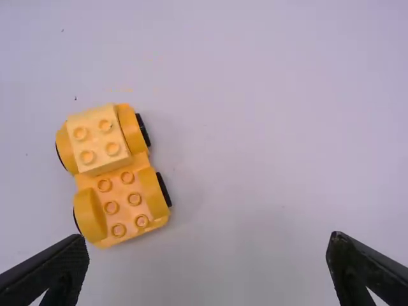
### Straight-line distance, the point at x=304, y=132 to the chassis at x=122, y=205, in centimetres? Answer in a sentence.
As the crow flies, the point at x=304, y=132 to the chassis at x=122, y=205 is 15.7 centimetres.

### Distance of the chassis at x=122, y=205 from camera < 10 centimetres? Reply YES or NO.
NO.

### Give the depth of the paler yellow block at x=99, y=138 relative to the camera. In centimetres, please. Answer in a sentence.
The estimated depth of the paler yellow block at x=99, y=138 from the camera is 15.8 centimetres.

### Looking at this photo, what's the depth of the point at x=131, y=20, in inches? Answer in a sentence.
Relative to the camera, the point at x=131, y=20 sits at a depth of 9.0 inches.

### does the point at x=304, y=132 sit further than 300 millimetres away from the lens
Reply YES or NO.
NO.

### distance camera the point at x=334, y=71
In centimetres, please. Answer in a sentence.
In this image, the depth of the point at x=334, y=71 is roughly 23.1 centimetres.

